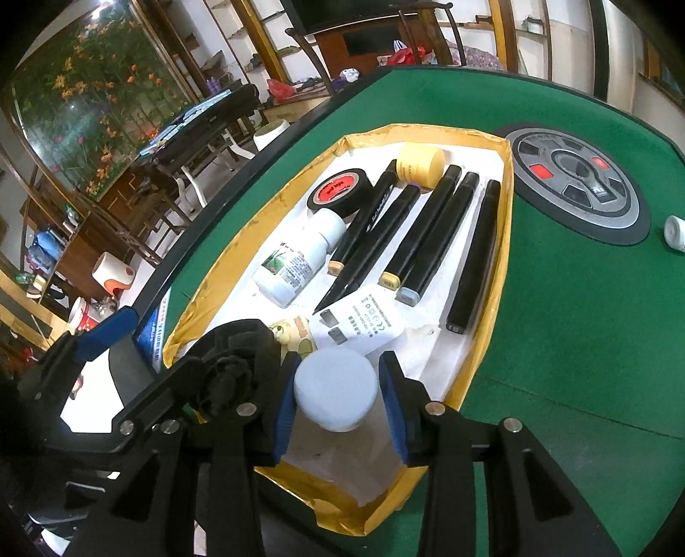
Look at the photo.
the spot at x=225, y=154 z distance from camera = 85.2 in.
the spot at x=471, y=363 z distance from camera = 3.8 in.
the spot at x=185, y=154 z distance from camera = 47.3 in.
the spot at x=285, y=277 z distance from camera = 7.0 in.
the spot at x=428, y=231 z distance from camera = 7.3 in.
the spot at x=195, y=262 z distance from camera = 10.9 in.
